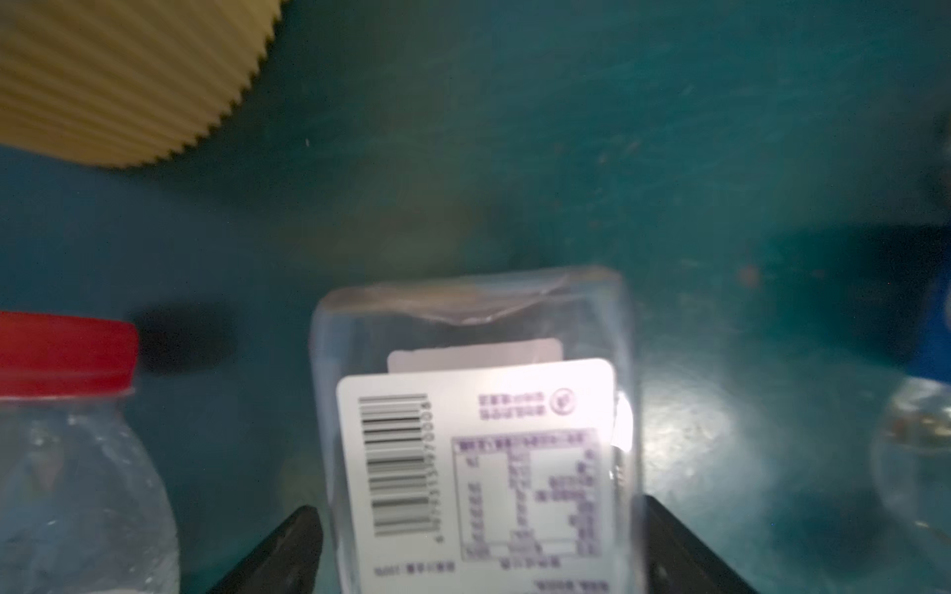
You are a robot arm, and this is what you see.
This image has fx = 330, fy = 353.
Q1. Counting pixel columns from the left edge, does the bottle at (84, 539) sit in a higher-numbered column than the barcoded white label at (477, 452)?
A) no
B) yes
A1. A

Q2. If the bottle at (84, 539) slid steadily rightward across the picture while the barcode label at (394, 417) stayed put, would their side-to-side gap shrink at first?
A) no
B) yes
A2. B

Q3. If rows were numbered upward starting from the bottom edge, which of the bottle at (84, 539) or the barcode label at (394, 417) would be in a lower-numbered row?
A) the barcode label
B) the bottle
A3. B

Q4. If pixel rows were numbered from the bottom of the photo upward, which of the bottle at (84, 539) or the barcode label at (394, 417) would sit on a lower-numbered row?
A) the bottle
B) the barcode label
A4. A

